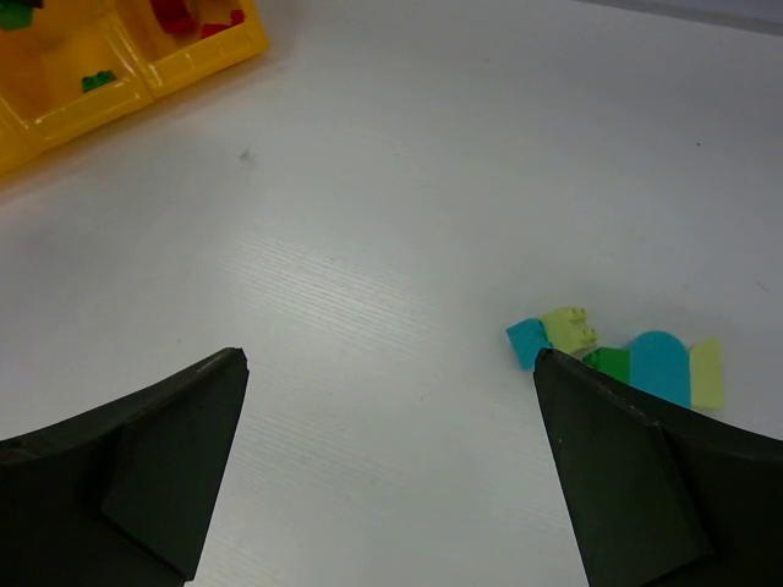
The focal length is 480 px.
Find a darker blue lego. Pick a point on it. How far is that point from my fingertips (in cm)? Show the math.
Where the fingertips would meet: at (387, 359), depth ≈ 14.9 cm
Darker blue lego: at (529, 339), depth ≈ 32.9 cm
Forward = object depth - fingertip depth = 32.9 - 14.9 = 18.0 cm
Right of the fingertips ≈ 9.7 cm
Down from the fingertips ≈ 1.2 cm
Total distance = √(forward² + right² + down²) = √(18.0² + 9.7² + 1.2²) = 20.5 cm
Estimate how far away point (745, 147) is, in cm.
38.8
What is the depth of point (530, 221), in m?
0.390
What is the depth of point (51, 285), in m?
0.426
